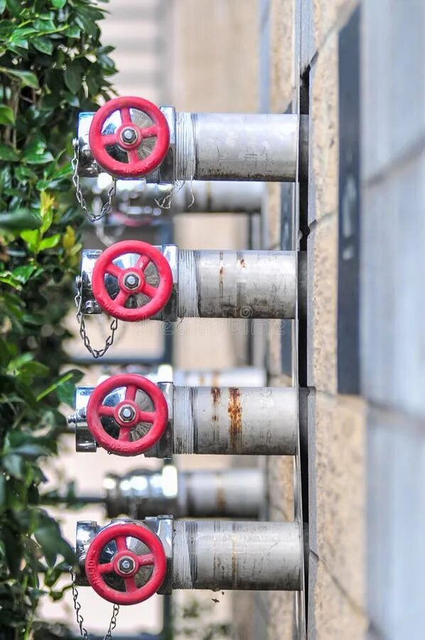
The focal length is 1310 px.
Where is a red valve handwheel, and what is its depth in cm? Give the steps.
Pixel: (131, 561)
Edges: (109, 601), (142, 525)
Apparent size = sqrt((142 - 109)^2 + (601 - 525)^2) = 83 px
Real size: about 8.9 cm
Distance = focal length * real size / apparent size = 1310 * 8.9 / 83 = 140.5 cm
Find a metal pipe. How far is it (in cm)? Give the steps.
Pixel: (212, 147)
Edges: (79, 147), (305, 147)
Apparent size = 305 - 79 = 226 px
Real size: about 25.0 cm
Distance = focal length * real size / apparent size = 1310 * 25.0 / 226 = 144.9 cm
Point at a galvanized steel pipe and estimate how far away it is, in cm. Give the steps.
Pixel: (186, 493)
Edges: (105, 496), (264, 491)
Apparent size = sqrt((264 - 105)^2 + (496 - 491)^2) = 159 px
Real size: about 24.0 cm
Distance = focal length * real size / apparent size = 1310 * 24.0 / 159 = 197.7 cm
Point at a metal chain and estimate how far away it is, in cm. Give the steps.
Pixel: (79, 191)
Edges: (72, 142), (102, 217)
Apparent size = sqrt((102 - 72)^2 + (217 - 142)^2) = 81 px
Real size: about 9.0 cm
Distance = focal length * real size / apparent size = 1310 * 9.0 / 81 = 145.6 cm
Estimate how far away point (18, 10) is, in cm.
149.4
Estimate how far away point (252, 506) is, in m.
2.033
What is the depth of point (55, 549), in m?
1.255
